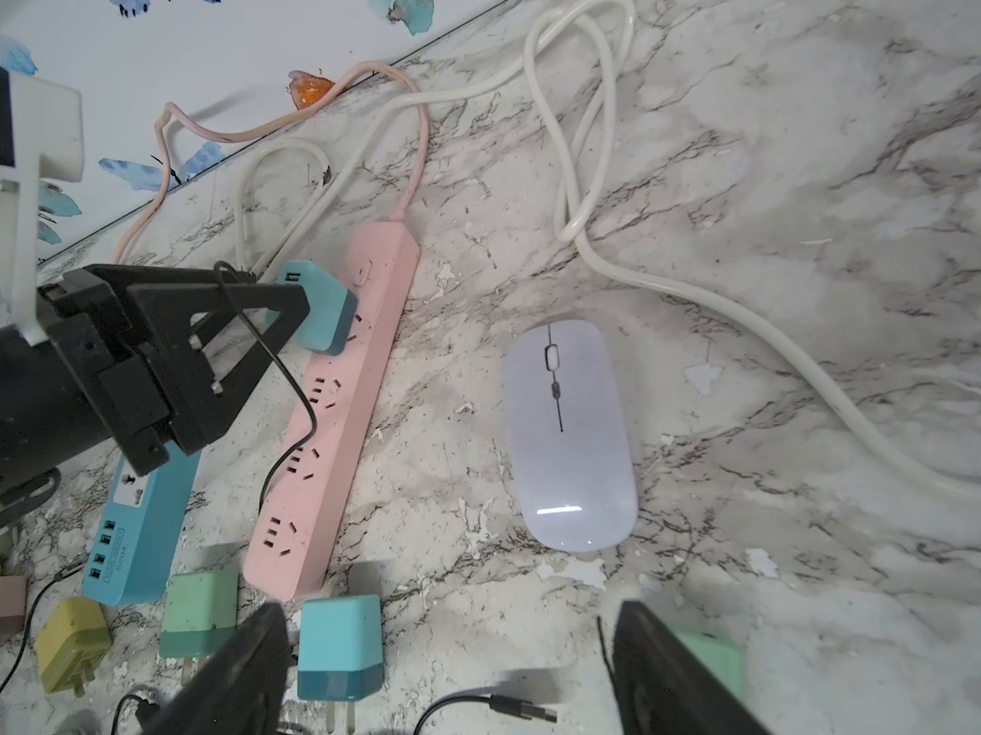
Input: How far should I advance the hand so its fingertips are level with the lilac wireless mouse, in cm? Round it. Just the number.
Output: 12
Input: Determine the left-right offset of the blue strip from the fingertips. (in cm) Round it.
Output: left 21
